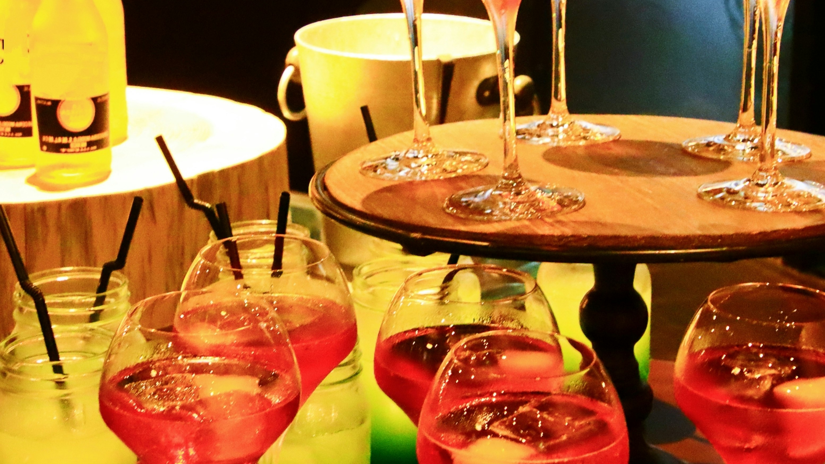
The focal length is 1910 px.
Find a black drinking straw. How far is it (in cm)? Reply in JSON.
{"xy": [118, 259], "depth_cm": 113.0}
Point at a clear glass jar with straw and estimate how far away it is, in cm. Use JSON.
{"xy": [73, 300], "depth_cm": 115.7}
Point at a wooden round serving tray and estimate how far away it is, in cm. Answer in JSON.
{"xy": [632, 196], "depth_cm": 106.2}
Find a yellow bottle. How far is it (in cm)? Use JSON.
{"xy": [68, 53], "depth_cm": 137.9}
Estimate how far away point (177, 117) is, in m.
1.629
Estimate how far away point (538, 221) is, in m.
1.013
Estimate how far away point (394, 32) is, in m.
1.787
